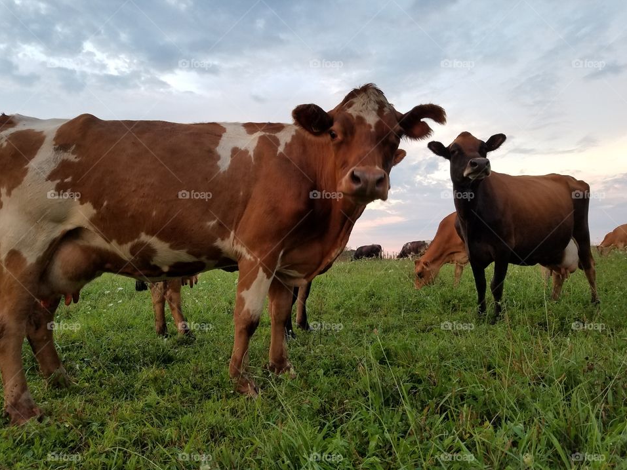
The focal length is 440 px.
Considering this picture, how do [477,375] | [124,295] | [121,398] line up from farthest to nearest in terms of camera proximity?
[124,295], [121,398], [477,375]

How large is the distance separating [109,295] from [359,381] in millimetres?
7514

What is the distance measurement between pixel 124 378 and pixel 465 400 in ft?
11.0

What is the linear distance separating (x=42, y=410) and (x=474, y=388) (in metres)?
3.56

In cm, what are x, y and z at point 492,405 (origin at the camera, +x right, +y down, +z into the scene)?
(117, 112, 292)

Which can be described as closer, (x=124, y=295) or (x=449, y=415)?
(x=449, y=415)

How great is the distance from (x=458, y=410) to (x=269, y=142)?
3000mm

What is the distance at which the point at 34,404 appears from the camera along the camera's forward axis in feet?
12.6

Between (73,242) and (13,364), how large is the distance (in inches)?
45.7

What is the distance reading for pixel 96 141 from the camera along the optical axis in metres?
4.23

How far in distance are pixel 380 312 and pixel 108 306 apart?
497cm

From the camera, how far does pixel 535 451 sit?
238 cm

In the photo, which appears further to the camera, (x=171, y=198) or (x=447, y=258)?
(x=447, y=258)

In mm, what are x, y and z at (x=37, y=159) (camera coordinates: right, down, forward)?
(-2567, -701, 4121)

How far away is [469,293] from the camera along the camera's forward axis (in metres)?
8.16

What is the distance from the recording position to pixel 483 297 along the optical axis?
22.5ft

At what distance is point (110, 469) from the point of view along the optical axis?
9.48ft

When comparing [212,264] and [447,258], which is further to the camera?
[447,258]

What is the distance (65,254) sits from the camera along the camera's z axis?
13.7 feet

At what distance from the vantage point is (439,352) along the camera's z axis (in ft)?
13.8

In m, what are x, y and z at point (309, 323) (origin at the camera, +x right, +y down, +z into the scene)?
(-0.07, 1.40, 7.04)

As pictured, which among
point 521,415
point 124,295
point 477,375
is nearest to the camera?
point 521,415

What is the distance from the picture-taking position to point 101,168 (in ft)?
13.6
